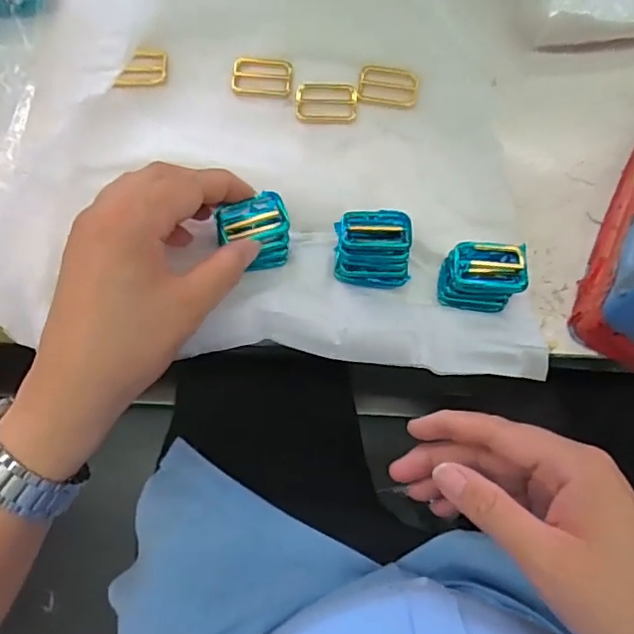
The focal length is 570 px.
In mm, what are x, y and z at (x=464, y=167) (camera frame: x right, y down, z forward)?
(104, -105, 398)

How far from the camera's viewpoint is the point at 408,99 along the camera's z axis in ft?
1.360

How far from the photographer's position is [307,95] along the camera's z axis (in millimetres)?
414

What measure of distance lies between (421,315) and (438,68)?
196 millimetres

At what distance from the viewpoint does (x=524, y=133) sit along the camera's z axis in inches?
15.89

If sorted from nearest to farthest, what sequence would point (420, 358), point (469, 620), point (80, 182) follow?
point (469, 620) < point (420, 358) < point (80, 182)

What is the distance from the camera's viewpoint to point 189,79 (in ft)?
1.371

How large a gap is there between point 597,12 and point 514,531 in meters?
0.353

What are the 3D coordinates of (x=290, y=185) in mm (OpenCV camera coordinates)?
(-18, -91, 393)

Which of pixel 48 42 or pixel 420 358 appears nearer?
pixel 420 358

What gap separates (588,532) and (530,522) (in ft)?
0.083

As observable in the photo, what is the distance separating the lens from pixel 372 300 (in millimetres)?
357

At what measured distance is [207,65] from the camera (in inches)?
16.62

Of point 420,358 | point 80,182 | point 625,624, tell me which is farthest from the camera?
point 80,182

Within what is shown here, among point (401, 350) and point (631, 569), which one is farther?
point (401, 350)

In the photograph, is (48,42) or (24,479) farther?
(48,42)

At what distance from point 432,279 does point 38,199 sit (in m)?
0.268

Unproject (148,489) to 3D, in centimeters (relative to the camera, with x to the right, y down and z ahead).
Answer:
(-14.1, 14.4, 47.1)

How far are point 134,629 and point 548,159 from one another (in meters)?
0.456

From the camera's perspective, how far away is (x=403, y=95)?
16.34 inches

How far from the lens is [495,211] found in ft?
1.261

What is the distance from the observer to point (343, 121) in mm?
410

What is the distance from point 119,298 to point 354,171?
20.0 centimetres
